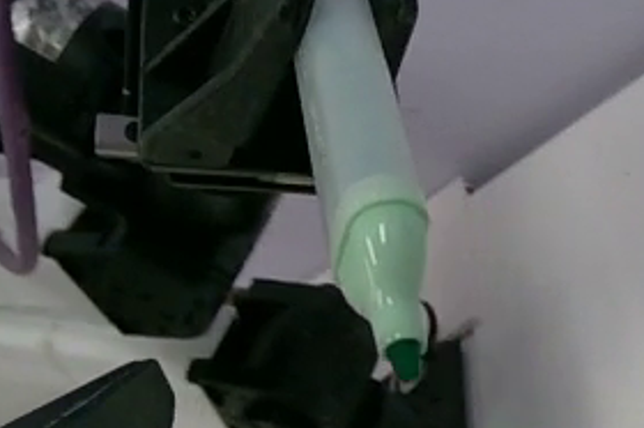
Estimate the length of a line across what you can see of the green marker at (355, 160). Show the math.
Actual span ≈ 1.7 cm
Edge pixels: (314, 169), (407, 150)
Span in pixels = sqrt((407 - 314)^2 + (169 - 150)^2) = 95 px
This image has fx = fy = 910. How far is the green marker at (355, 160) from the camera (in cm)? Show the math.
Depth = focal length * actual span / span in pixels = 910 * 1.7 / 95 = 16.3 cm
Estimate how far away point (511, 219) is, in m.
0.655
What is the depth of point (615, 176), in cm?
60.4
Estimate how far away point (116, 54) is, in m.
0.312
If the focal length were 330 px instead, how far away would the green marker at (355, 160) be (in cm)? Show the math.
Depth = focal length * actual span / span in pixels = 330 * 1.7 / 95 = 5.9 cm
